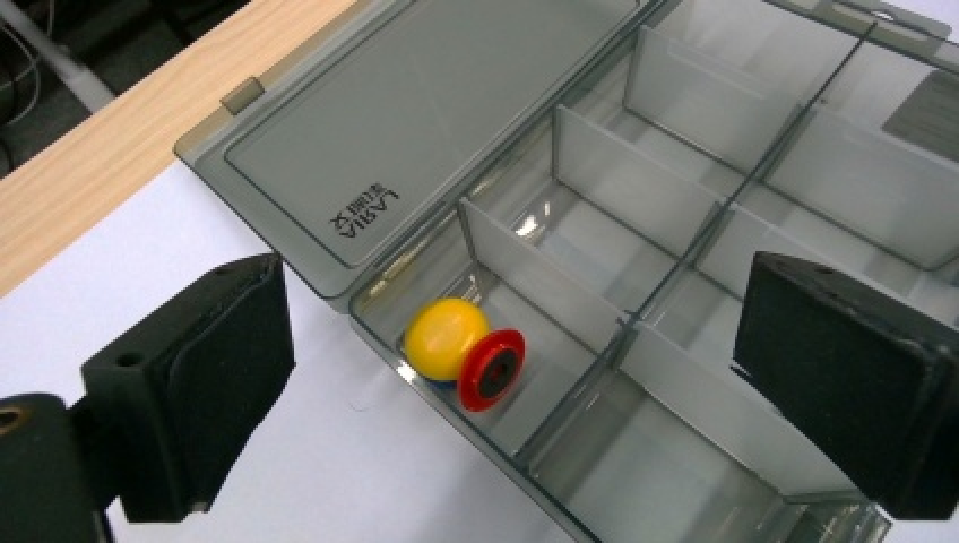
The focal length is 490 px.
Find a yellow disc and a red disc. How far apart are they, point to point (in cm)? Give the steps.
Yellow disc: pixel (448, 326), depth ≈ 16.1 cm
Red disc: pixel (494, 358), depth ≈ 14.9 cm
Gap across the image ≈ 1.7 cm
Depth gap = 16.1 − 14.9 = 1.2 cm
Distance = √(gap across the image² + depth gap²) = √(1.7² + 1.2²) = 2.1 cm
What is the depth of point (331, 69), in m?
0.245
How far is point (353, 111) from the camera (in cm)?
23.1
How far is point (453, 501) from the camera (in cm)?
15.6
